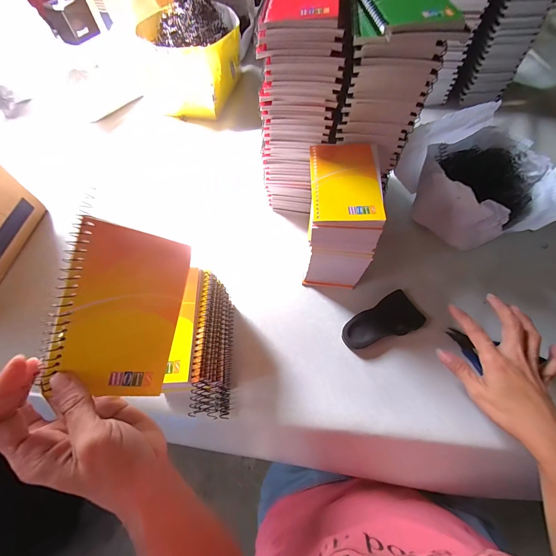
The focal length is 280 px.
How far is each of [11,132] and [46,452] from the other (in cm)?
81.1

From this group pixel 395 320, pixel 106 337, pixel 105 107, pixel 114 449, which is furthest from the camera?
pixel 105 107

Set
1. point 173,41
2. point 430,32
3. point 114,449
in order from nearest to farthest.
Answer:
1. point 114,449
2. point 430,32
3. point 173,41

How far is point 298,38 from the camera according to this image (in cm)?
29.5

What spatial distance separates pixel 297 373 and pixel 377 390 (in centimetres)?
10.7

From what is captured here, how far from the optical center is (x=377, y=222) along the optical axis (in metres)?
0.316

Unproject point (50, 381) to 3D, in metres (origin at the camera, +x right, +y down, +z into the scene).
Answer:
(-0.162, 0.074, 0.200)

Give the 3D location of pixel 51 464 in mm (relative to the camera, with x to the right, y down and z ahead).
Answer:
(-143, 118, 178)

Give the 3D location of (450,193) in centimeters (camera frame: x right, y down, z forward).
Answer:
(25.3, -12.4, 41.4)

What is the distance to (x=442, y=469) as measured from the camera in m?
0.390

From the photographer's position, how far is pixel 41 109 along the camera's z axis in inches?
27.87

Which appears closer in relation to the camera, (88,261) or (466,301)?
(88,261)

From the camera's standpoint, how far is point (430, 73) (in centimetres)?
30.1

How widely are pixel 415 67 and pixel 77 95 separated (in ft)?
2.663

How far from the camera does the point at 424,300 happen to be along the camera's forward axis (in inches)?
16.85

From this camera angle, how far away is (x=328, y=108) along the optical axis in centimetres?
34.9

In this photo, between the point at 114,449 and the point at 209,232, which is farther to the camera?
the point at 209,232

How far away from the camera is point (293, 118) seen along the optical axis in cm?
36.4

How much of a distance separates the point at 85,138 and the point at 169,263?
0.611 m

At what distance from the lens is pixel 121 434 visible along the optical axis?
7.52 inches

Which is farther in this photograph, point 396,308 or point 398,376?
point 396,308

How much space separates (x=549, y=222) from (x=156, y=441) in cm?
53.4

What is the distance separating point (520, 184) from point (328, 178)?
38.4 centimetres
